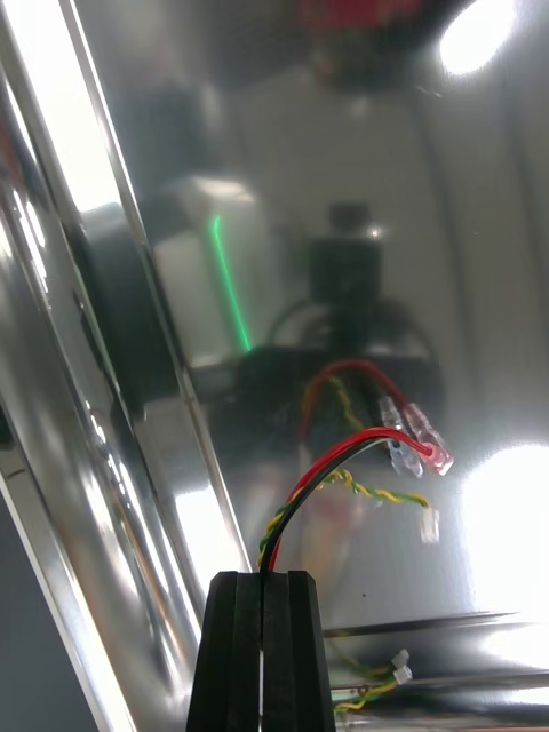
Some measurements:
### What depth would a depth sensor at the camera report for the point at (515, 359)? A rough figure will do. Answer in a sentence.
From where the picture was taken, the point at (515, 359) is about 5 inches away.

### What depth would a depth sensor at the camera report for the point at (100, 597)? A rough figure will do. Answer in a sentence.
The point at (100, 597) has a depth from the camera of 6 inches.

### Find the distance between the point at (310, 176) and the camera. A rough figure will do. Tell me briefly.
The camera depth at the point at (310, 176) is 5 inches.

